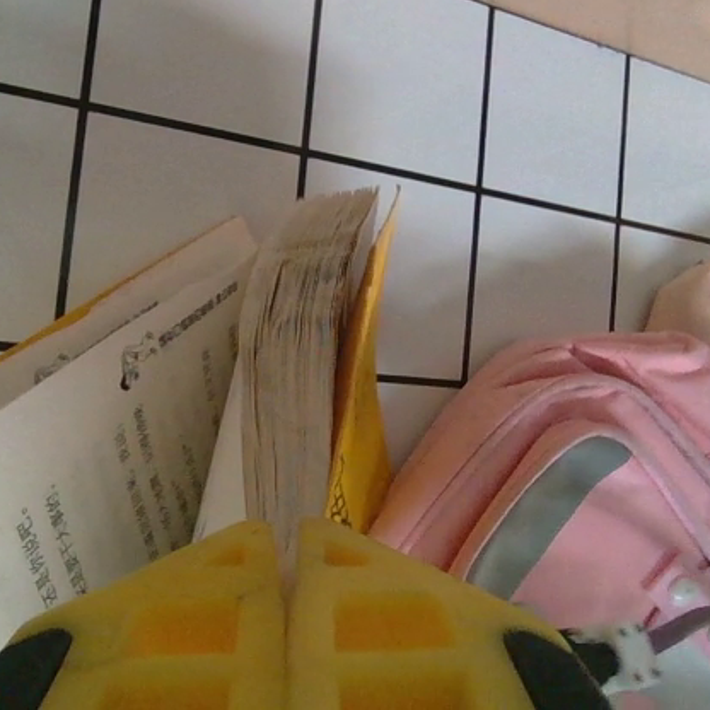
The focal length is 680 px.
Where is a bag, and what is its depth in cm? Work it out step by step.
Location: (608, 478)
Edge pixels: (581, 627), (645, 333)
Size in the image = √((645 - 581)² + (627 - 333)²) = 301 px
Actual size ≈ 13.8 cm
Distance = focal length · actual size / size in the image = 680 · 13.8 / 301 = 31.2 cm
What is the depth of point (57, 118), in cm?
26.7
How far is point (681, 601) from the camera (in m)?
0.30
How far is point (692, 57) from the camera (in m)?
0.38
